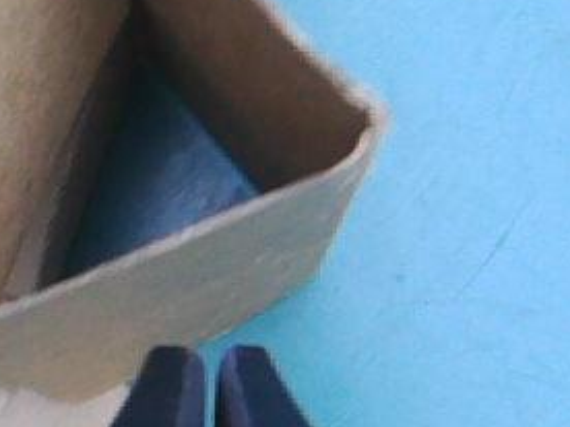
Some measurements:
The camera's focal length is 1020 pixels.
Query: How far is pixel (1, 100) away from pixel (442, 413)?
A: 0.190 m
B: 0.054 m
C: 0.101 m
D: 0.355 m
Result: A: 0.190 m
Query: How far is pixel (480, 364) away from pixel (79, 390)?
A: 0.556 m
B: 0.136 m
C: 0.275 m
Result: B: 0.136 m
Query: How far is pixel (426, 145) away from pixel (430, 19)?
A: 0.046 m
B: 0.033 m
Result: A: 0.046 m
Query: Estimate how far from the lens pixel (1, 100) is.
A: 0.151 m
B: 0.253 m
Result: B: 0.253 m
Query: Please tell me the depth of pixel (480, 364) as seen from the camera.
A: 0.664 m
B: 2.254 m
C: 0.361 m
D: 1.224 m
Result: C: 0.361 m
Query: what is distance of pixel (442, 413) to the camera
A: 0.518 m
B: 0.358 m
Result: B: 0.358 m
